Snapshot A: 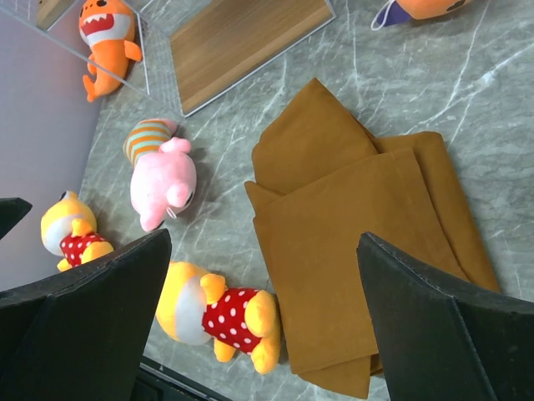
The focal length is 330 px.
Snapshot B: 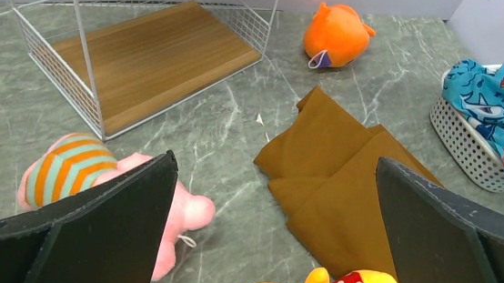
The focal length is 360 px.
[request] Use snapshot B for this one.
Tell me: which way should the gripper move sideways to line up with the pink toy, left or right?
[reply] Left.
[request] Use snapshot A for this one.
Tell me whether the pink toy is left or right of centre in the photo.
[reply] Left.
